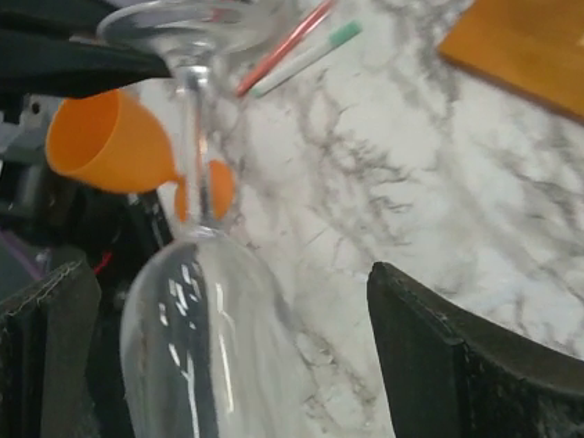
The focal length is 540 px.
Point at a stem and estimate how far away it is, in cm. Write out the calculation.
Pixel: (193, 74)
Endpoints: (191, 58), (195, 223)
Span in pixels = √((195 - 191)² + (223 - 58)²) = 165 px
Actual span ≈ 6.8 cm
Distance = focal length · actual span / span in pixels = 540 · 6.8 / 165 = 22.3 cm
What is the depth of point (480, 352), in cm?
8.1
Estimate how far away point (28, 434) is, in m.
0.102
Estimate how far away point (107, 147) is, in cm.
40.7
